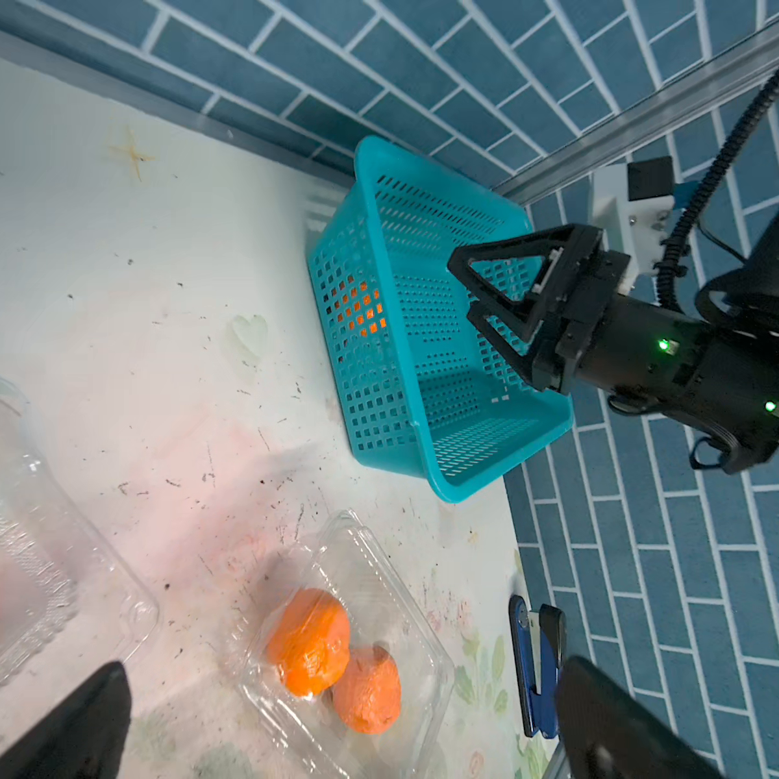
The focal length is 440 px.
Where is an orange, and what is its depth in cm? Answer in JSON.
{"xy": [308, 647], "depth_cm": 28.5}
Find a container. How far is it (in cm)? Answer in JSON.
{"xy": [346, 569], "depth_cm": 38.0}
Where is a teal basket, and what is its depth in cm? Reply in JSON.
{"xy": [446, 420], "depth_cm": 53.1}
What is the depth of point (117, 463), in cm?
26.2
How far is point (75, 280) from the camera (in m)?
0.26
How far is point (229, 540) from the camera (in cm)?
30.6
